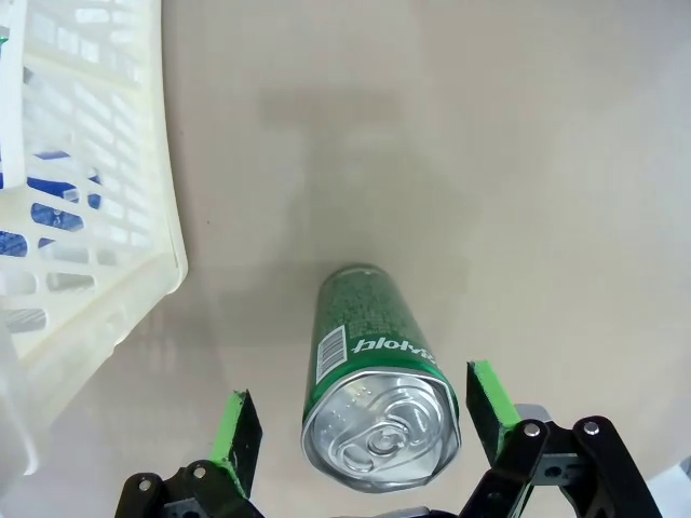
1. Tell me how far into the scene the surface at (x=471, y=448) sits, measured from the camera. Use cm. Digits only.
29.5
2. Is the surface at (x=412, y=337) nearer to the point the photo was taken from than the surface at (x=271, y=223)? (yes/no)
yes
3. Work out how far the surface at (x=412, y=337) is from the surface at (x=271, y=223). Use cm. Digits only.
12.7
4. Estimate the camera's range to the surface at (x=373, y=89). Use cm. Digits only.
21.0
5. I wonder if the surface at (x=590, y=259) is further away from the camera than the surface at (x=555, y=33). (yes/no)
yes
6. The surface at (x=462, y=234) — depth, in cm? Digits only.
24.2
